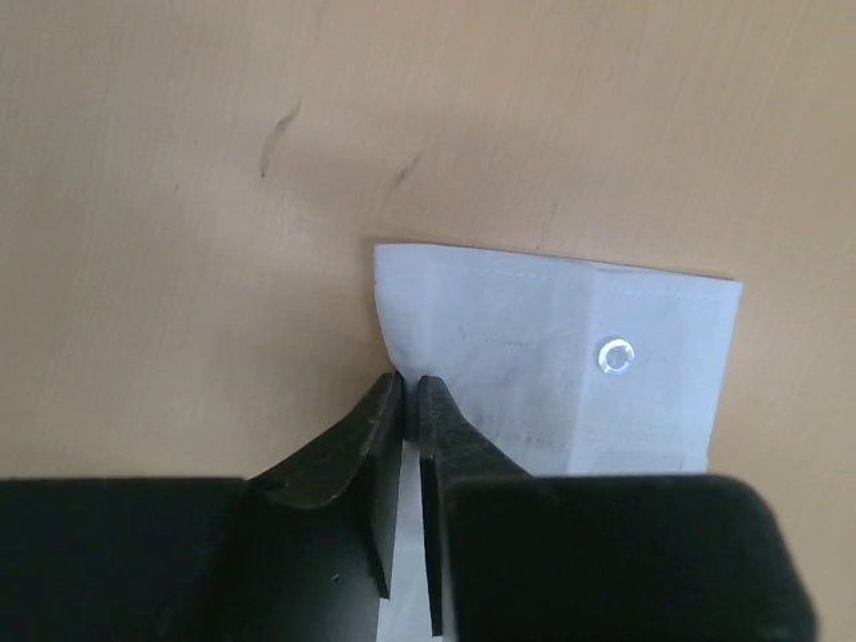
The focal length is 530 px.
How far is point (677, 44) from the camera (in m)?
0.14
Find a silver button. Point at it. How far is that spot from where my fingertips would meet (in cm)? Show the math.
Where the fingertips would meet: pixel (411, 385), depth ≈ 14.9 cm
Silver button: pixel (617, 355), depth ≈ 14.7 cm
Forward = object depth − fingertip depth = 14.7 − 14.9 = -0.2 cm
Right of the fingertips ≈ 5.8 cm
Down from the fingertips ≈ -0.9 cm
Total distance = √(forward² + right² + down²) = √((-0.2)² + 5.8² + (-0.9)²) = 5.9 cm
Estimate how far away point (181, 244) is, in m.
0.14
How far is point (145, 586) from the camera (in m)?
0.03
